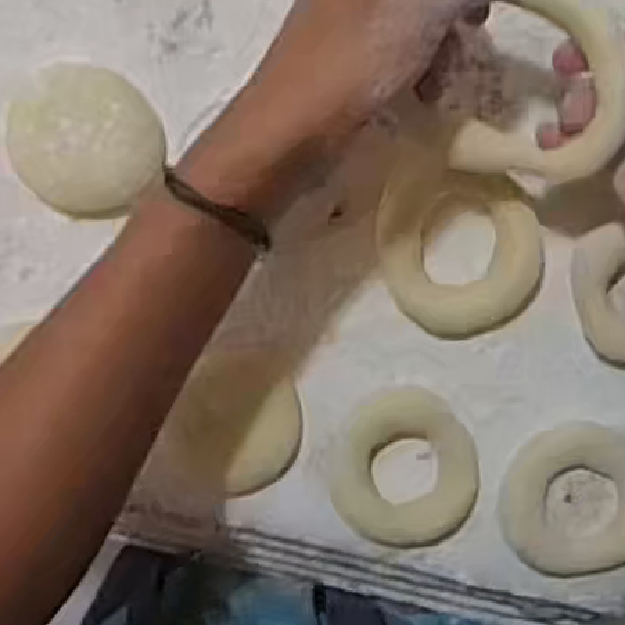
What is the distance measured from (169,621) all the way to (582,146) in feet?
1.163

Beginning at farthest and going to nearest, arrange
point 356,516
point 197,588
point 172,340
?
point 197,588, point 356,516, point 172,340

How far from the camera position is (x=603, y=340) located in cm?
44.5

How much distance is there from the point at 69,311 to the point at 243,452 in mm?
134

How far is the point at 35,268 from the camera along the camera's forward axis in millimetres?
463

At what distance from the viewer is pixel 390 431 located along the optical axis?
463mm

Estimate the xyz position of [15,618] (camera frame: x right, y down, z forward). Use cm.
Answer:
(-10.1, 10.6, 36.0)

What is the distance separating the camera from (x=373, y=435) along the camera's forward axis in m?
0.462

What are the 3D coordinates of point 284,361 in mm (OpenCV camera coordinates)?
(-12, 22, 458)

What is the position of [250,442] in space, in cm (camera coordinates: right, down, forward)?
(-2.7, 5.9, 45.9)

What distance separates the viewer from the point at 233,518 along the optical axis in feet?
1.570

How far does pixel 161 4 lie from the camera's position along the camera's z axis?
0.447 m

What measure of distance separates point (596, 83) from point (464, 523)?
8.32 inches

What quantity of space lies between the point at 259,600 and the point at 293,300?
172 millimetres

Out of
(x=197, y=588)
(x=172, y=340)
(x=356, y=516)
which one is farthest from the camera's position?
(x=197, y=588)

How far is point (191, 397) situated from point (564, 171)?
0.193 meters

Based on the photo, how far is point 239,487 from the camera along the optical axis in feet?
1.510

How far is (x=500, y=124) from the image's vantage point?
452 mm

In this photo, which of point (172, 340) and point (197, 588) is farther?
point (197, 588)

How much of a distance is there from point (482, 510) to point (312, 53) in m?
0.232

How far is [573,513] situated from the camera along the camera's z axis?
468 mm
